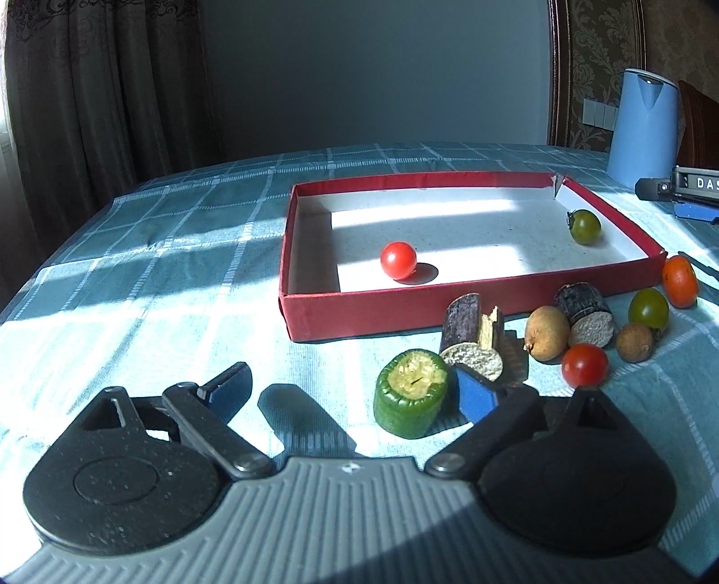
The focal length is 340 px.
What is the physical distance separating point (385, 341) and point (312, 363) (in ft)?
0.146

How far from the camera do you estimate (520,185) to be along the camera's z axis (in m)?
0.347

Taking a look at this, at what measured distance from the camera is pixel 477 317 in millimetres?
159

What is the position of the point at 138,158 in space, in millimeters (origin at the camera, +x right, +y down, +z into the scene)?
(-636, -380, 807)

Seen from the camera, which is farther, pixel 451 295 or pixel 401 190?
pixel 401 190

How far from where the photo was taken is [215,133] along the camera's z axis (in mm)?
1173

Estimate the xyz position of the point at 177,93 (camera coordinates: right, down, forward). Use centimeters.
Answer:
(-61.1, -67.6, 92.8)

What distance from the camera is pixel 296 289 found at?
0.232m

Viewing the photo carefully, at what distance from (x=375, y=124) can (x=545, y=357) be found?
1126 mm

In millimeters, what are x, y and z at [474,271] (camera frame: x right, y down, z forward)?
(94, -10, 243)

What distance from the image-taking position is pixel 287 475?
5.6 cm

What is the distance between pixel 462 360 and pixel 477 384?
36 millimetres

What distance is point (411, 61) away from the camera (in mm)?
946

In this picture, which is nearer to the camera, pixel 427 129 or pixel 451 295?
pixel 451 295

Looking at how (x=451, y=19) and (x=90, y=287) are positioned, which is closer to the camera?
(x=90, y=287)

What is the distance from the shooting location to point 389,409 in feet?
0.432

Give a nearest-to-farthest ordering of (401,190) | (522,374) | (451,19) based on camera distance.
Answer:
(522,374)
(401,190)
(451,19)

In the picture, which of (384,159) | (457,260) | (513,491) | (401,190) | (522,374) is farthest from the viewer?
(384,159)

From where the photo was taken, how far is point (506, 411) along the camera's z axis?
0.076m

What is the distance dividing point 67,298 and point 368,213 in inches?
12.88

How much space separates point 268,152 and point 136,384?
4.006 ft

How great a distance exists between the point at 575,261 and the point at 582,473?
10.31 inches

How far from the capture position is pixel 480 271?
0.242 m
